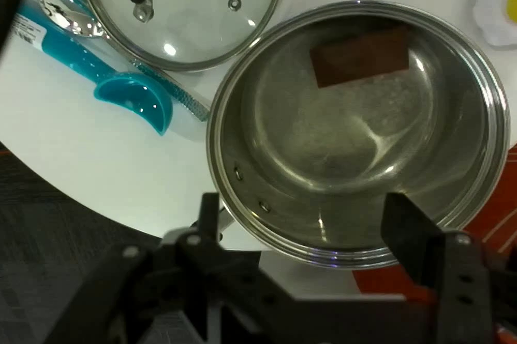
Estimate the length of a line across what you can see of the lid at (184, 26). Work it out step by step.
Physical span ≈ 13.9 cm
Edges: (104, 26), (264, 26)
Span in pixels = 264 − 104 = 160 px
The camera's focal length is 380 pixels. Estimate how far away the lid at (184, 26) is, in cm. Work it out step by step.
Depth = focal length × physical span / span in pixels = 380 × 13.9 / 160 = 33.0 cm
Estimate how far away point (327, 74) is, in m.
0.31
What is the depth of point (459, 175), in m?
0.26
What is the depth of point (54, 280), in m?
1.57
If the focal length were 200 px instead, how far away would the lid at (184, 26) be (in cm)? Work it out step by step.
Depth = focal length × physical span / span in pixels = 200 × 13.9 / 160 = 17.4 cm
